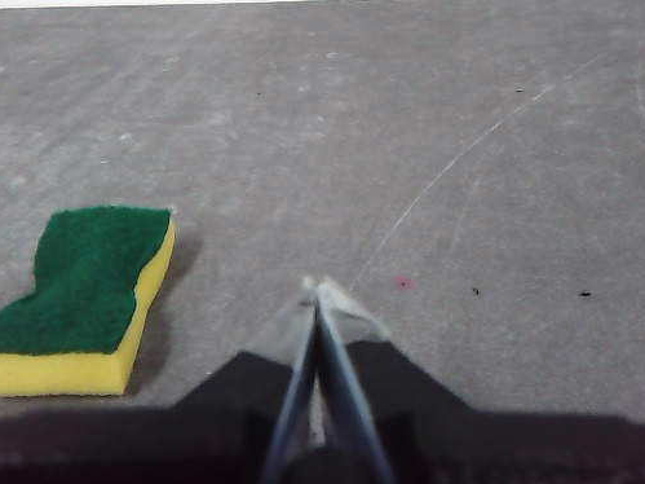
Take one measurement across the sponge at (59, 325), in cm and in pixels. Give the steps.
Real size ~ 10.1 cm
Edge pixels: (36, 394), (101, 207)
Size in the image = sqrt((101 - 36)**2 + (394 - 207)**2) = 198 px
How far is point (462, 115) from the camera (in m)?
0.47
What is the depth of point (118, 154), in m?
0.45
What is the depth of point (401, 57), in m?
0.58
